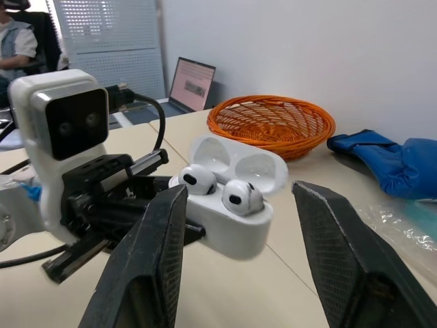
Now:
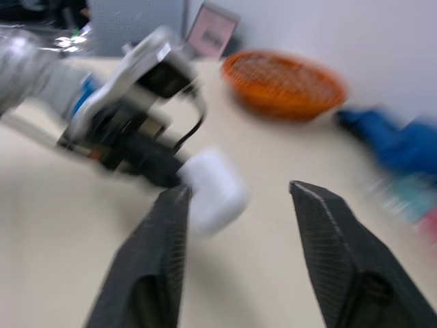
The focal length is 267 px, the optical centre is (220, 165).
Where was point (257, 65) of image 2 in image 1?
[242, 107]
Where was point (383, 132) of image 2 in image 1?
[379, 157]
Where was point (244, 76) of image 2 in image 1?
[231, 121]
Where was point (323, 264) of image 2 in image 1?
on the gripper
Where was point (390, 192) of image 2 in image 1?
[402, 219]
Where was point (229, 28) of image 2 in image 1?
[207, 78]
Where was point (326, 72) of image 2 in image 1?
[309, 104]
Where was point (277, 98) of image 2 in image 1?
[267, 141]
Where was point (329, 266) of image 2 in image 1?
on the gripper
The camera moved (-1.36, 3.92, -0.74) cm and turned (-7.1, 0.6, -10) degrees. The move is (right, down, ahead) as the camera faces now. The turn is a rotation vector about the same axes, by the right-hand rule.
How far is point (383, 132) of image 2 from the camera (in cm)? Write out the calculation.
Same point in image 1: (379, 157)
Lens distortion: small
Corrected for the turn = (379, 157) rotated by (7.1, -0.6, 10) degrees = (378, 152)
Parallax in y = 152 − 132 = 20 px
Pixels from centre = 152 − 165 = -13 px
Depth = (focal length × move down − pixels from centre × move ahead) / parallax = (267 × 3.92 − (-13) × (-0.74)) / 20 = (1046.64 − 9.62) / 20 = 1037.02 / 20 = 51.9 cm
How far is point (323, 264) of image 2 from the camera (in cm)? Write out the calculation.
Same point in image 1: it moves with the camera, so can't triangulate
Depth by eye ≈ 7.1 cm
